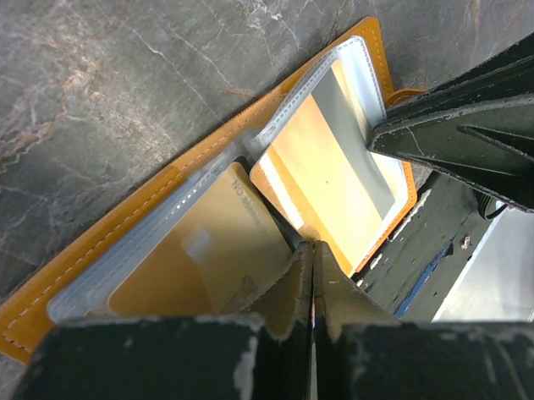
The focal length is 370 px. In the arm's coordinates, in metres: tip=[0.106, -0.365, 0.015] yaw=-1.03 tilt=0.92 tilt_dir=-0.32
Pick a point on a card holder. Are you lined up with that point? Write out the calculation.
Card holder: at (17, 326)
Spot straight below the gripper: (299, 243)
Error right in the picture ~ -0.094 m
Error up in the picture ~ 0.012 m (as if seen from straight overhead; perspective puts the point's pixel below the landing spot)
Picture right, in the arm's axes = (cos(yaw), sin(yaw)) = (cos(-1.03), sin(-1.03)) = (0.515, -0.857)
Picture up, in the arm's axes = (-sin(yaw), cos(yaw)) = (0.857, 0.515)
Move = error right * picture right + error up * picture up = -0.094 * (0.515, -0.857) + 0.012 * (0.857, 0.515) = (-0.038, 0.087) m
Goal = tip + move = (0.106, -0.365) + (-0.038, 0.087) = (0.068, -0.278) m
Distance to move = sqrt((-0.038)**2 + 0.087**2) = 0.095 m
Lined up (within 0.02 m)? 0.095 >= 0.02, so no
